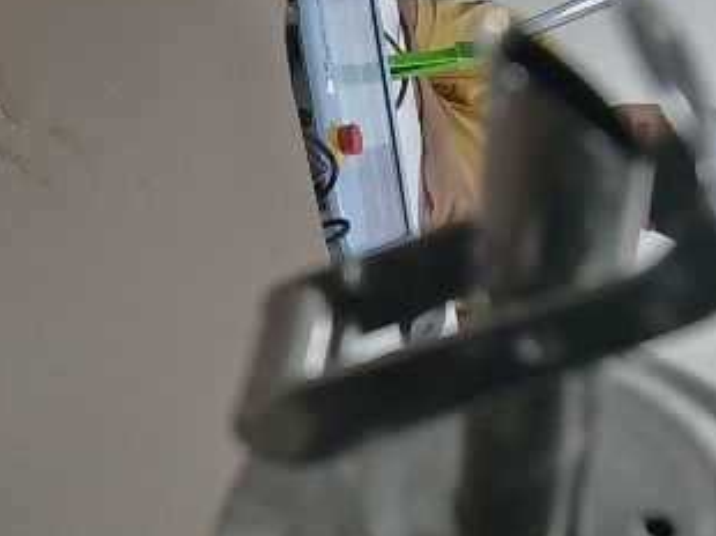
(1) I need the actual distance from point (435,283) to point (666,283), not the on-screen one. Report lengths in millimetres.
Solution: 40 millimetres
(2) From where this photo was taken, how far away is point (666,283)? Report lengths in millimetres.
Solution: 127 millimetres
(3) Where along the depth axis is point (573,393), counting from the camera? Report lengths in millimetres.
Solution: 138 millimetres
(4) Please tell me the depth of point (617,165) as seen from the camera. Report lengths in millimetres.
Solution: 124 millimetres
